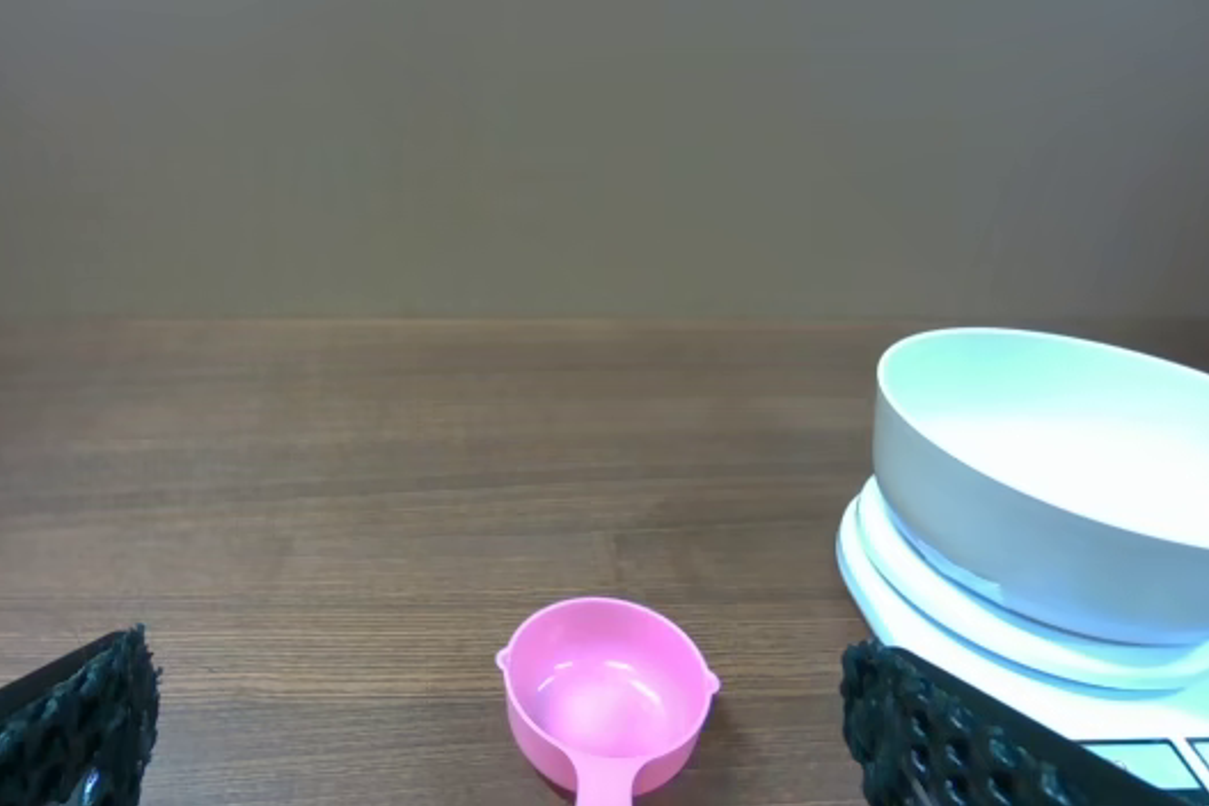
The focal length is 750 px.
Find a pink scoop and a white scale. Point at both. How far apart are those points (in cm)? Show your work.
Pink scoop: at (612, 683), depth: about 29.0 cm
White scale: at (1150, 701), depth: about 26.9 cm
Gap in the image plane: about 19.5 cm
Depth gap = 29.0 - 26.9 = 2.1 cm
Total distance = sqrt(gap in the image plane^2 + depth gap^2) = sqrt(19.5^2 + 2.1^2) = 19.6 cm
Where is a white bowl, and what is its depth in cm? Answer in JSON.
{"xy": [1063, 445], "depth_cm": 36.2}
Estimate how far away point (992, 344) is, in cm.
35.7
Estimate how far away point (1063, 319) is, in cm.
65.3
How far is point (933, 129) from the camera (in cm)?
56.5
